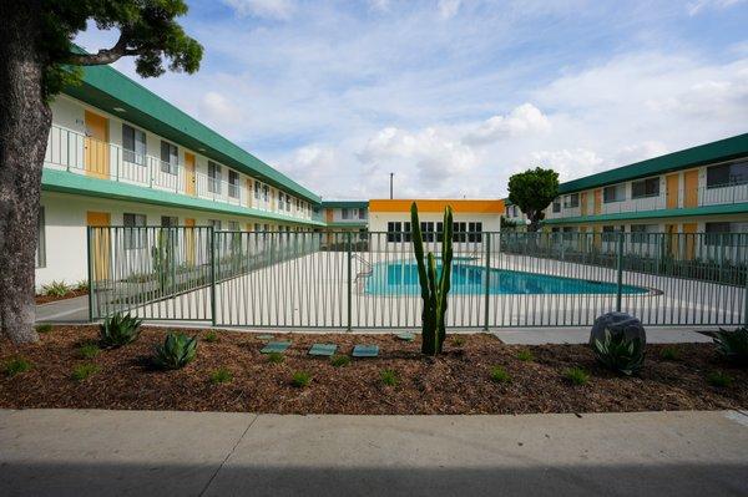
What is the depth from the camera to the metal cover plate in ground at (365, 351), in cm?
639.1
